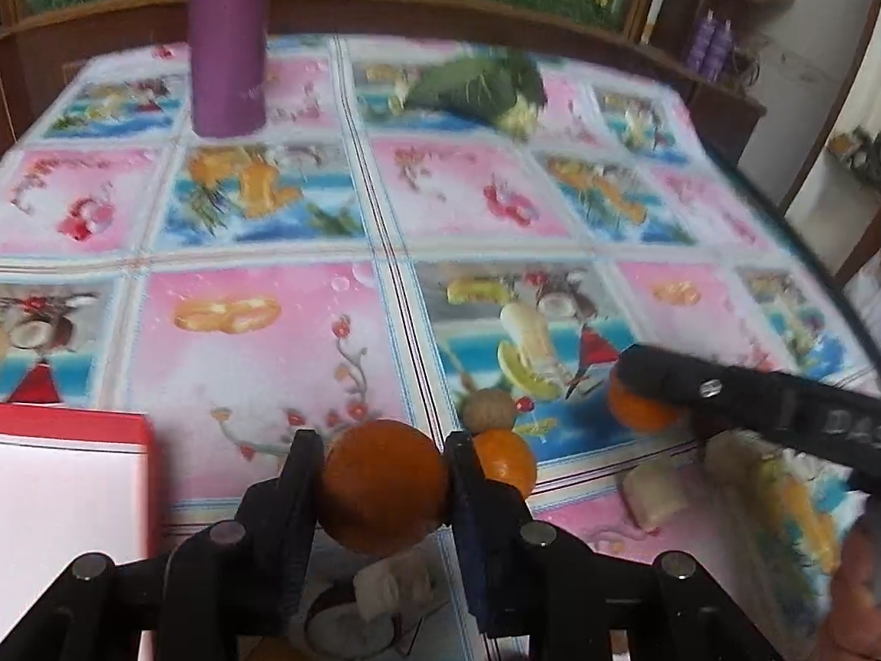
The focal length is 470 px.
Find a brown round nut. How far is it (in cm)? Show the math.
Location: (488, 409)
Endpoints: (461, 414), (515, 406)
Apparent size = √((515 − 461)² + (414 − 406)²) = 55 px
Actual size ≈ 2.3 cm
Depth = focal length × actual size / apparent size = 470 × 2.3 / 55 = 19.7 cm
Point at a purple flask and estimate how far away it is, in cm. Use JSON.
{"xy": [228, 31], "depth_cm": 28.3}
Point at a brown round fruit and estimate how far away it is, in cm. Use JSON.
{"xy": [381, 496], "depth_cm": 9.7}
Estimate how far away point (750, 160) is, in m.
1.312
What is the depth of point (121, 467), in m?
0.162
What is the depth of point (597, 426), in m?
0.213
